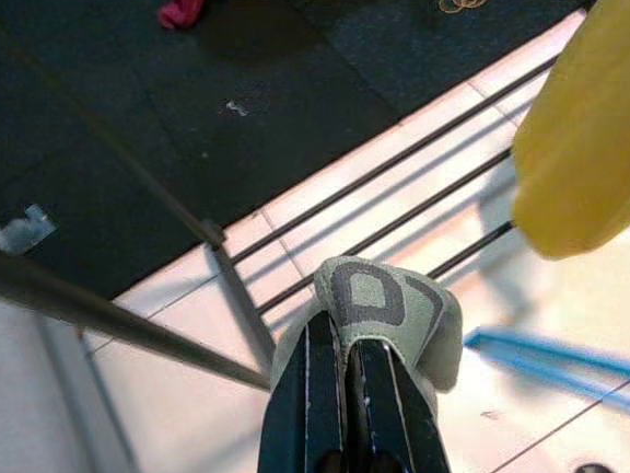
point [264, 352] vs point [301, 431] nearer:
Point [301, 431].
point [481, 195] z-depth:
89.4 cm.
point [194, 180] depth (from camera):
100.5 cm.
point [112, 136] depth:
50.8 cm.
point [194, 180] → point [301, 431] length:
98.6 cm.
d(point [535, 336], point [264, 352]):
47.1 cm.
